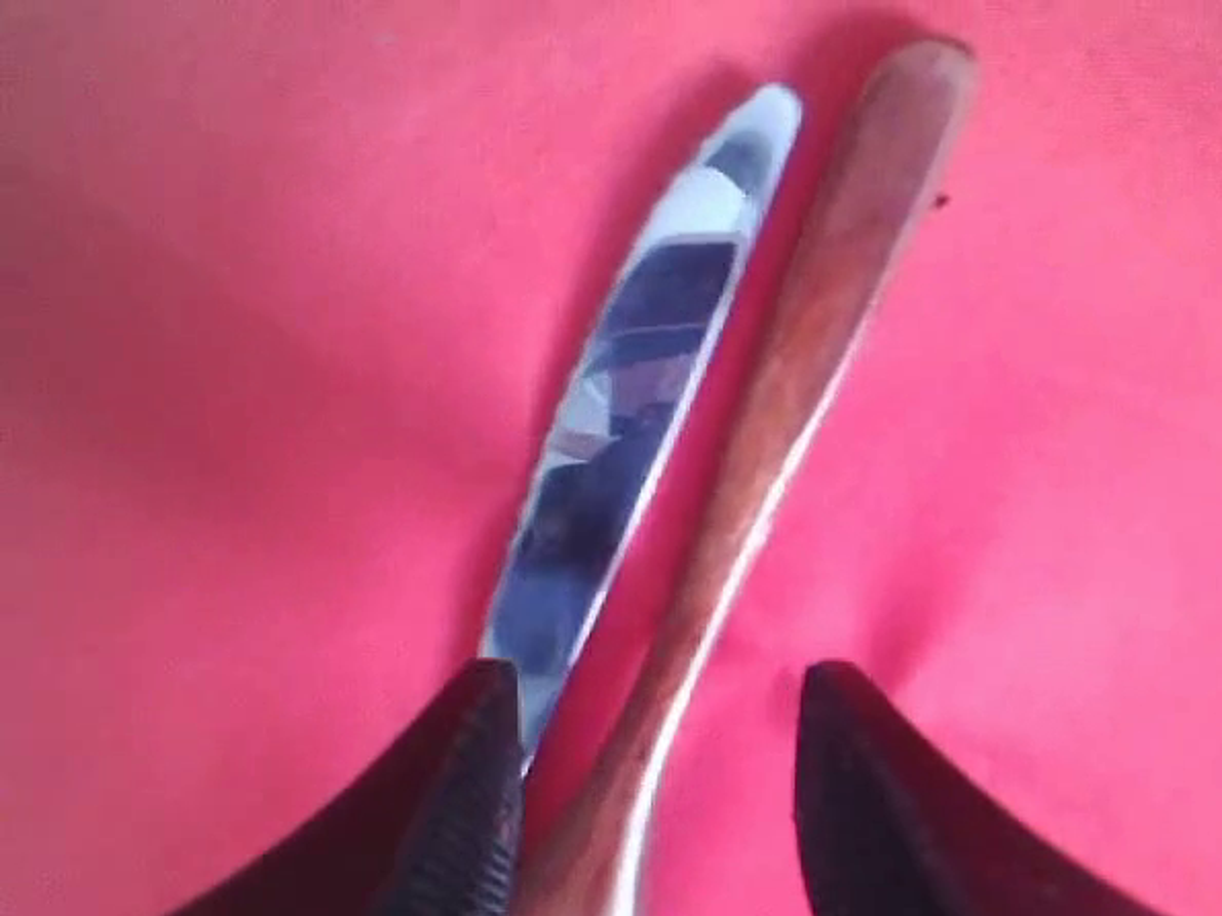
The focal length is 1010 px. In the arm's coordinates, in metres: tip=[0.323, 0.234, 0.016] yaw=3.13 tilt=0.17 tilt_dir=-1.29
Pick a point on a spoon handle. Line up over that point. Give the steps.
Spoon handle: at (802, 350)
Spot straight below the gripper: (670, 660)
Offset right in the image ~ 0.017 m
Offset up in the image ~ 0.043 m
Image right, in the arm's axes = (cos(yaw), sin(yaw)) = (cos(3.13), sin(3.13)) = (-1.000, 0.012)
Image up, in the arm's axes = (-sin(yaw), cos(yaw)) = (-0.012, -1.000)
Move = offset right * image right + offset up * image up = 0.017 * (-1.000, 0.012) + 0.043 * (-0.012, -1.000) = (-0.018, -0.043) m
Goal = tip + move = (0.323, 0.234) + (-0.018, -0.043) = (0.305, 0.191) m
Length of the move = sqrt((-0.018)**2 + (-0.043)**2) = 0.047 m
Lined up already (within 0.02 m)? 0.047 >= 0.02, so no
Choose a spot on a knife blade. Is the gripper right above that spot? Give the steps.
Knife blade: at (637, 391)
Spot straight below the gripper: (670, 660)
Offset right in the image ~ -0.005 m
Offset up in the image ~ 0.037 m
Image right, in the arm's axes = (cos(yaw), sin(yaw)) = (cos(3.13), sin(3.13)) = (-1.000, 0.012)
Image up, in the arm's axes = (-sin(yaw), cos(yaw)) = (-0.012, -1.000)
Move = offset right * image right + offset up * image up = -0.005 * (-1.000, 0.012) + 0.037 * (-0.012, -1.000) = (0.005, -0.037) m
Goal = tip + move = (0.323, 0.234) + (0.005, -0.037) = (0.328, 0.197) m
Length of the move = sqrt(0.005**2 + (-0.037)**2) = 0.037 m
Lined up (within 0.02 m)? 0.037 >= 0.02, so no
